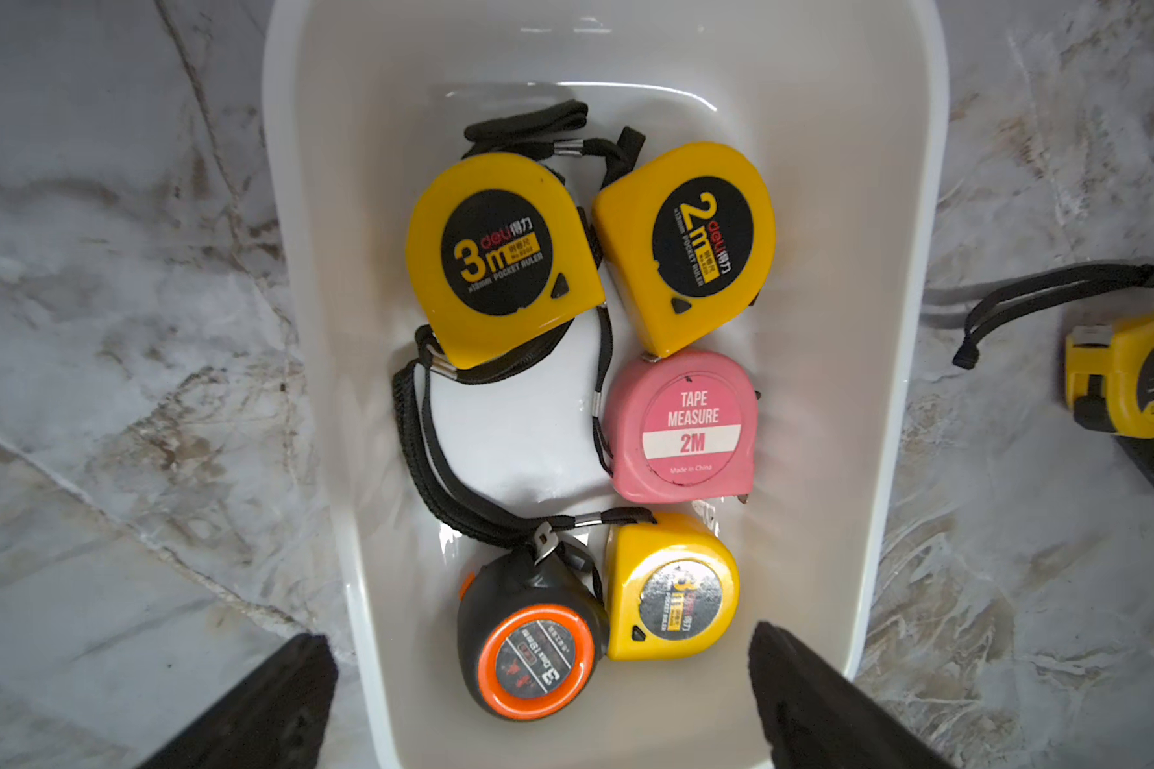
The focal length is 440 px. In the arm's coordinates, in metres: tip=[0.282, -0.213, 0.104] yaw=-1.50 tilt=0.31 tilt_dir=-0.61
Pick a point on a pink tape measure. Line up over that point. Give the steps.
Pink tape measure: at (681, 409)
Where the gripper would land: (498, 483)
Error right in the image ≈ 0.068 m
Error up in the image ≈ 0.031 m
Image right, in the arm's axes = (cos(yaw), sin(yaw)) = (cos(-1.50), sin(-1.50)) = (0.071, -0.997)
Image up, in the arm's axes = (-sin(yaw), cos(yaw)) = (0.997, 0.071)
Move = error right * image right + error up * image up = 0.068 * (0.071, -0.997) + 0.031 * (0.997, 0.071) = (0.036, -0.066) m
New position = tip + move = (0.282, -0.213) + (0.036, -0.066) = (0.318, -0.279) m
Length of the move = sqrt(0.036^2 + (-0.066)^2) = 0.075 m
Lined up to begin with (within 0.02 m)? 0.075 >= 0.02, so no
